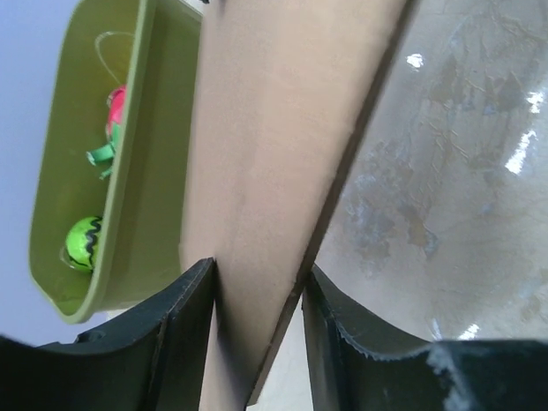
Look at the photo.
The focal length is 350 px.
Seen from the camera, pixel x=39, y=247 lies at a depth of 48.8 centimetres.
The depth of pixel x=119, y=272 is 32.5 centimetres.
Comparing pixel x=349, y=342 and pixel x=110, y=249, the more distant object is pixel x=110, y=249.
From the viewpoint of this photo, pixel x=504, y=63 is 25.5 centimetres away.
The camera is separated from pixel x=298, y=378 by 34.6 centimetres.
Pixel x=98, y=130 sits 53.7 centimetres from the camera.
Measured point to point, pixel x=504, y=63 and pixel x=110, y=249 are 35.6 centimetres apart.
